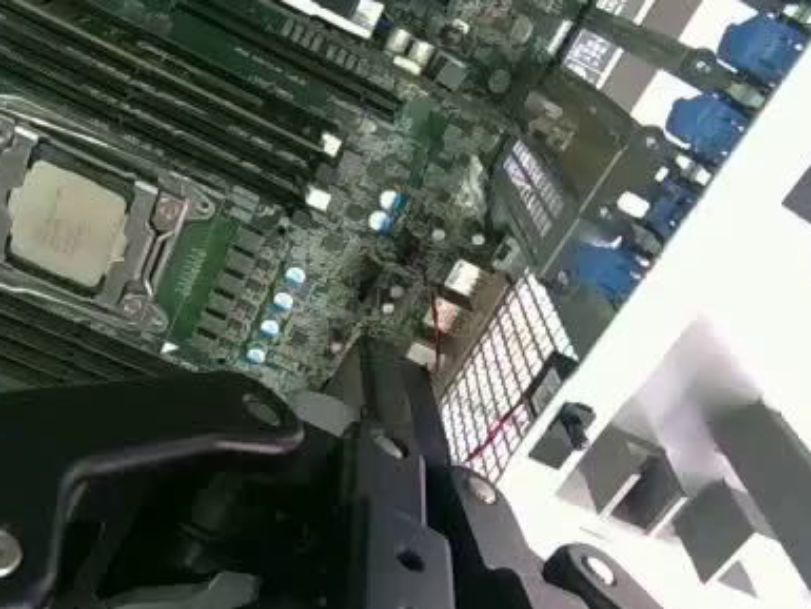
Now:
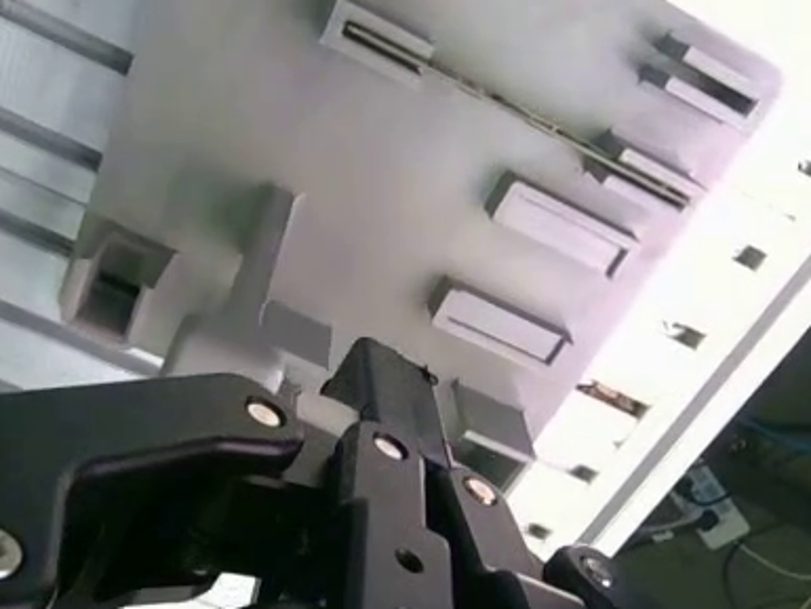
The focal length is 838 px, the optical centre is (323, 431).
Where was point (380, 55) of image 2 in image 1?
out of view
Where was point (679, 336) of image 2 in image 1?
out of view
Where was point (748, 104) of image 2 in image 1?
out of view
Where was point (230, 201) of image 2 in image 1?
[723, 414]
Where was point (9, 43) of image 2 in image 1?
hidden
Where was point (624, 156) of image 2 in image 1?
out of view
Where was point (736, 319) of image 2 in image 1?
out of view
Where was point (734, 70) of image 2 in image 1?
out of view
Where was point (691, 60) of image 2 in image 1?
out of view
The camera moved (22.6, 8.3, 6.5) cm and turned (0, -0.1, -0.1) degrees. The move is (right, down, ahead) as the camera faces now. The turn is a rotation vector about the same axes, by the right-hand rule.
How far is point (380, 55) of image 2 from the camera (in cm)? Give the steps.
Match in image 1: out of view, so can't triangulate
Depth ≈ 27.7 cm
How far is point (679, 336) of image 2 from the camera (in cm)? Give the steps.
Match in image 1: out of view, so can't triangulate
Depth ≈ 36.3 cm
